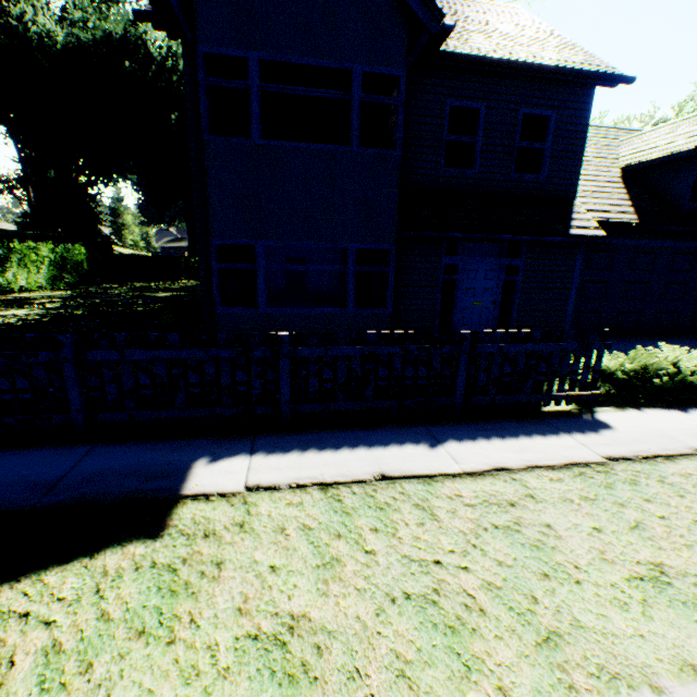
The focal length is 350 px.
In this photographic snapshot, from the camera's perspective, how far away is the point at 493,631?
2109 mm

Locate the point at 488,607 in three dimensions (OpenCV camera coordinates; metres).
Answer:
(0.91, 1.67, 2.25)

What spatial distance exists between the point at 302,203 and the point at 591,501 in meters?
7.13

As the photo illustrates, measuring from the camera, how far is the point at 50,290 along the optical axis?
19.0 meters

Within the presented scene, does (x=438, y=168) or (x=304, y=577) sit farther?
(x=438, y=168)

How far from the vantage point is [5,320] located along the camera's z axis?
36.4 ft

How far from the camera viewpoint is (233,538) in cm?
274

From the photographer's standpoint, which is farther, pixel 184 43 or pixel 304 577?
pixel 184 43

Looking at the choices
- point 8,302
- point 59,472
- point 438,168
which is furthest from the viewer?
point 8,302

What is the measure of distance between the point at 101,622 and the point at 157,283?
26.6m

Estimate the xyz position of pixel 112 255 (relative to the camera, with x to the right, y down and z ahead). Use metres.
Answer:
(-18.84, -7.44, 27.84)

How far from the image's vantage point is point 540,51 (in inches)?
365

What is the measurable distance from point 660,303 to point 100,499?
49.3ft

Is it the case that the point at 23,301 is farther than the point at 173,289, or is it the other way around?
the point at 173,289

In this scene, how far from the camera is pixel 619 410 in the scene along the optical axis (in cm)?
536

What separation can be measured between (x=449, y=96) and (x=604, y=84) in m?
4.20

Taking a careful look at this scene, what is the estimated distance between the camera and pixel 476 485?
3477 millimetres

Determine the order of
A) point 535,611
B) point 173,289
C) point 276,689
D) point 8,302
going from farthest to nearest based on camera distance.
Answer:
point 173,289 → point 8,302 → point 535,611 → point 276,689

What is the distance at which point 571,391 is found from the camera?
551 cm

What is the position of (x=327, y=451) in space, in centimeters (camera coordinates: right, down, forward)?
(-24, 119, 402)

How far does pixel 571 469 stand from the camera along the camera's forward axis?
149 inches

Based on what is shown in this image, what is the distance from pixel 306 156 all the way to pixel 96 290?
18699mm

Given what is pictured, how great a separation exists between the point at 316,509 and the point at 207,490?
1.07m
